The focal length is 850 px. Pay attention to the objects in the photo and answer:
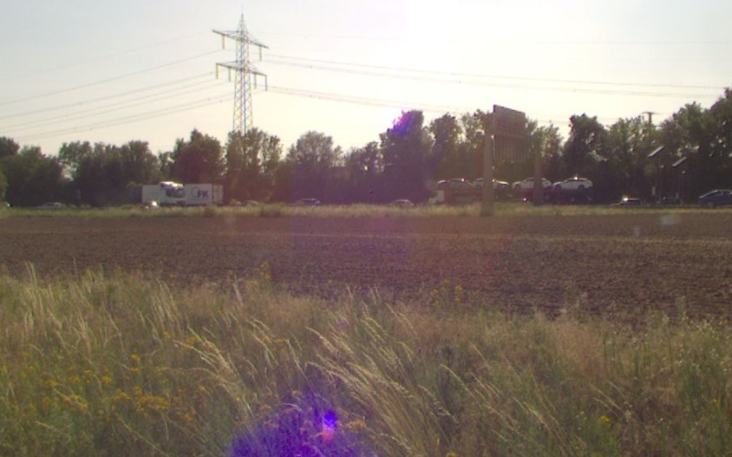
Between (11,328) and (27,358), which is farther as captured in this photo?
(11,328)

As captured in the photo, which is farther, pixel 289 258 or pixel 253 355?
pixel 289 258

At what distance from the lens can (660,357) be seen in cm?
576

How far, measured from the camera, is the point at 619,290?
1130 cm

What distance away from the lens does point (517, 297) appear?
10969 millimetres

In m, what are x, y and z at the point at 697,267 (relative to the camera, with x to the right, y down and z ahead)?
(5.58, 0.63, 14.40)

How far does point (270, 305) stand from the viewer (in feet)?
25.9

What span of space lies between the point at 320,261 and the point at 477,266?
10.1 feet

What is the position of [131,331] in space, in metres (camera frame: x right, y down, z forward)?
(-2.21, 0.93, 8.01)

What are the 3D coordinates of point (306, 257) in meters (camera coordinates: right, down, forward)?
(-1.26, 0.57, 17.96)

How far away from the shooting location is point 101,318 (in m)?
7.40

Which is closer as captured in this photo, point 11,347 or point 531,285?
point 11,347

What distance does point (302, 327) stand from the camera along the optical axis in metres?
7.27

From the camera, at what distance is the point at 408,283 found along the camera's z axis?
12.5 m

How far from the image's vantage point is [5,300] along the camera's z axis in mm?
9118

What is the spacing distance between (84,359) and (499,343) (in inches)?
124

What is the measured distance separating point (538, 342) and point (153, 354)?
3.13m

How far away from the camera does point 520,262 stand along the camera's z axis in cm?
1603

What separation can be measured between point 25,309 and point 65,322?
1.46 metres

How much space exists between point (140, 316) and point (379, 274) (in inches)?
255

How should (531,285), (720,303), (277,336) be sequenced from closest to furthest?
(277,336)
(720,303)
(531,285)

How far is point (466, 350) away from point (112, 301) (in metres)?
4.02

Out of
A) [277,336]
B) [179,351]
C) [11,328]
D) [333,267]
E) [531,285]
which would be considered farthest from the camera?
[333,267]
